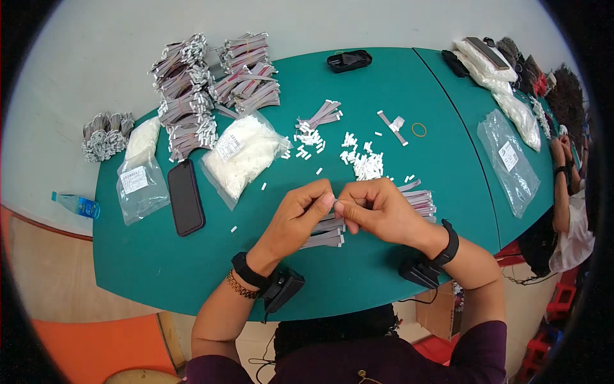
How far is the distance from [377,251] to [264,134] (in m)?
0.29

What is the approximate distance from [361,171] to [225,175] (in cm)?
23.6

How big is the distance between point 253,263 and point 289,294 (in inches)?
2.79

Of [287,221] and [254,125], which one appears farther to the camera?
[254,125]

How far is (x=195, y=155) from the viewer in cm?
38.9

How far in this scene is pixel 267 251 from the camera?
0.742 feet

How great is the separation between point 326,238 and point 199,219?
0.796 feet

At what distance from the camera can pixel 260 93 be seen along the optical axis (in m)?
0.38

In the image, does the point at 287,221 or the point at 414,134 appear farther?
the point at 414,134

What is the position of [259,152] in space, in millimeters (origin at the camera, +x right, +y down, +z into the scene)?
(-74, -64, 354)

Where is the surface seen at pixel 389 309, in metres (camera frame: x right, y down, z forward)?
(0.235, 0.321, 0.401)

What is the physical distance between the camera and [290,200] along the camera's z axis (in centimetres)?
23.1

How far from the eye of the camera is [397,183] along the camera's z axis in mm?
316

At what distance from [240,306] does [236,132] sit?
304 millimetres

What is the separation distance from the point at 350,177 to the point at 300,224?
160 millimetres

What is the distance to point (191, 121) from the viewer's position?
14.98 inches

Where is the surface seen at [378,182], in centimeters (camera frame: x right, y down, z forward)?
(8.9, -0.5, 21.0)

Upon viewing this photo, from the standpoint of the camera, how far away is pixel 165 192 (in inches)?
14.95

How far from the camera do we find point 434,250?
195 millimetres

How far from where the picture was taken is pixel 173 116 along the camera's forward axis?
0.34 m
